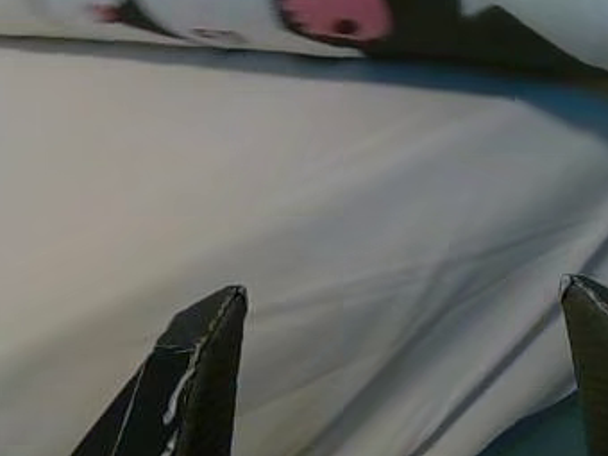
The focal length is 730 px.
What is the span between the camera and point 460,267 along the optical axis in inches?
10.66

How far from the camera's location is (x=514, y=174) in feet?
0.856

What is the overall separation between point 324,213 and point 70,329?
93mm

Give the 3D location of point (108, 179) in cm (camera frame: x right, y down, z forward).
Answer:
(-7.2, -1.8, 27.6)

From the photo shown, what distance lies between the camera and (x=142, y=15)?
290 millimetres

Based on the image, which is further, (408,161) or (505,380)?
(505,380)

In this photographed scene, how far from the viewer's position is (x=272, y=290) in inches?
9.97

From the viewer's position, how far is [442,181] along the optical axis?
10.14 inches

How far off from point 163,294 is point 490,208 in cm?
11.9

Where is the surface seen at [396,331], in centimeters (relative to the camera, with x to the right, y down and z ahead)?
(3.4, 3.8, 27.5)

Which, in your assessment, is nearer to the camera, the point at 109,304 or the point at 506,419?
the point at 109,304

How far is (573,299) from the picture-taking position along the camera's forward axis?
111 millimetres

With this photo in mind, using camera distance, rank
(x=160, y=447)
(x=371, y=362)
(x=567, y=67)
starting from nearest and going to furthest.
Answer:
(x=160, y=447) → (x=567, y=67) → (x=371, y=362)

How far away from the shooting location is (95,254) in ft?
0.845

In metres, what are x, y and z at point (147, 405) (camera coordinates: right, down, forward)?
(-0.017, 0.020, 0.085)

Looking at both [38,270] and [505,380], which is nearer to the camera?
[38,270]

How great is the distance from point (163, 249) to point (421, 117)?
10.1 cm

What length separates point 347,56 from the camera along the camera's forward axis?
0.897 ft

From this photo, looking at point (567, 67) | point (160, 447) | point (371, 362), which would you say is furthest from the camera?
point (371, 362)

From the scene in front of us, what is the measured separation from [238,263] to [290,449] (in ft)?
0.280

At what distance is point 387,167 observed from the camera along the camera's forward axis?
0.256 meters

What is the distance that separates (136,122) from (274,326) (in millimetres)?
99

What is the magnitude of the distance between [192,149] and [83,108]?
0.201 ft
